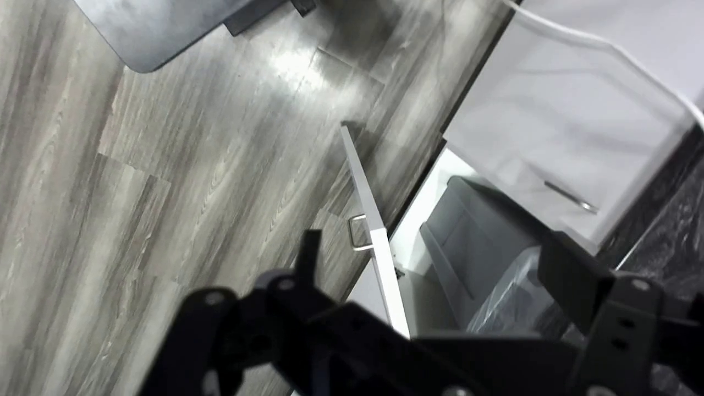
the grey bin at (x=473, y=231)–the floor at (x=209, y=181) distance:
0.82 meters
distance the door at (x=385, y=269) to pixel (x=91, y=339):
1.36 meters
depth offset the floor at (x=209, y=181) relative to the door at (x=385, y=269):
0.75 meters
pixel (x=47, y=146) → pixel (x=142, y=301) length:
0.57 meters
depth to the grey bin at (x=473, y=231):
0.99 meters
